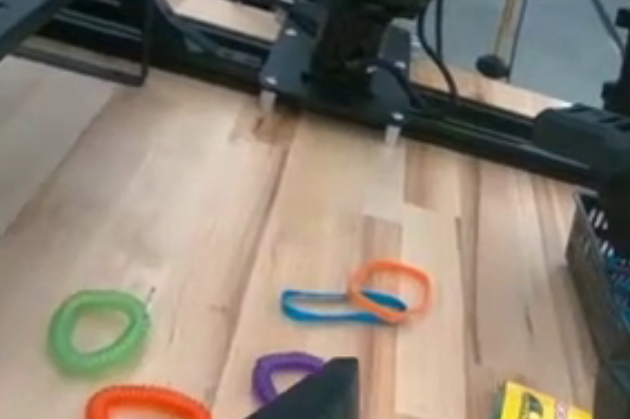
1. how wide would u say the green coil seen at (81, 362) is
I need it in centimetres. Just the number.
4.6
